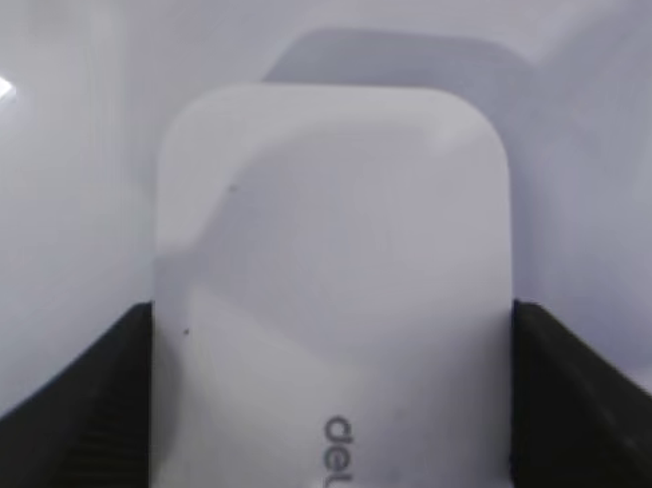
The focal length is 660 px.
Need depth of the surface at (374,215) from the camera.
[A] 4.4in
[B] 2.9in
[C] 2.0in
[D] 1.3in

A

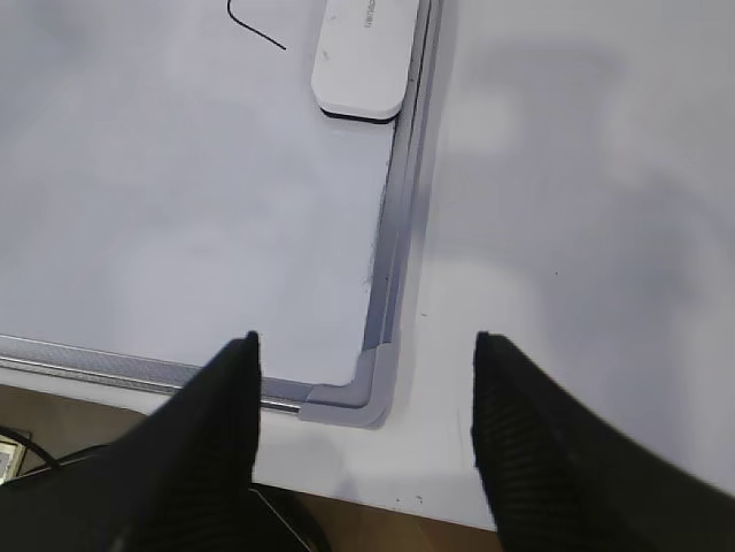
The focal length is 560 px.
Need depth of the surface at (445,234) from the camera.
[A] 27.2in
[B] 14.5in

B

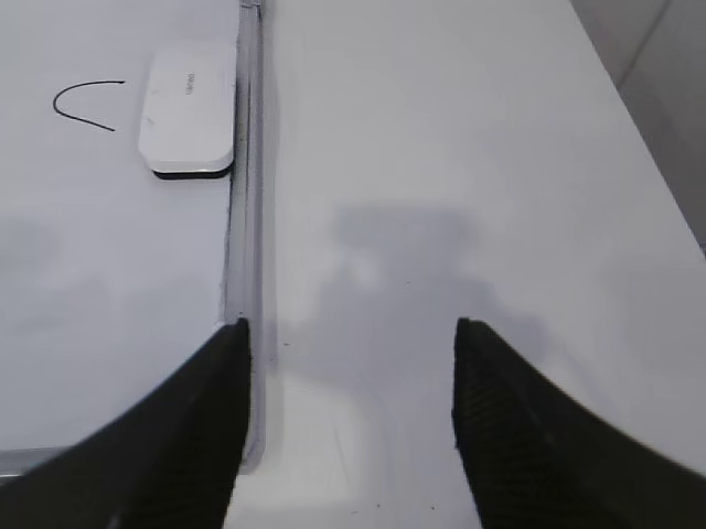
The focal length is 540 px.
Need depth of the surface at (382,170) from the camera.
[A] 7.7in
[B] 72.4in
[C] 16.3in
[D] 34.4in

C

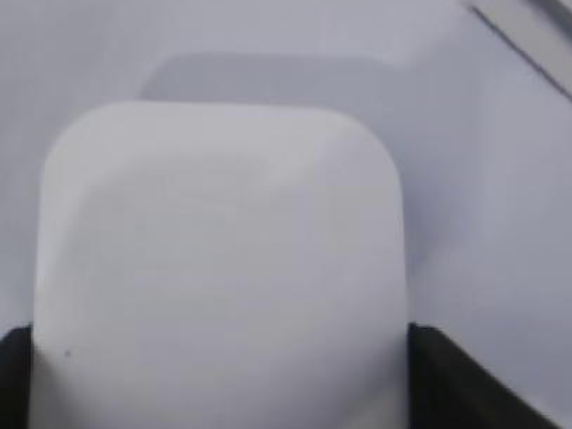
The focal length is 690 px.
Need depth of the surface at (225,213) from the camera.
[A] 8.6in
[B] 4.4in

B

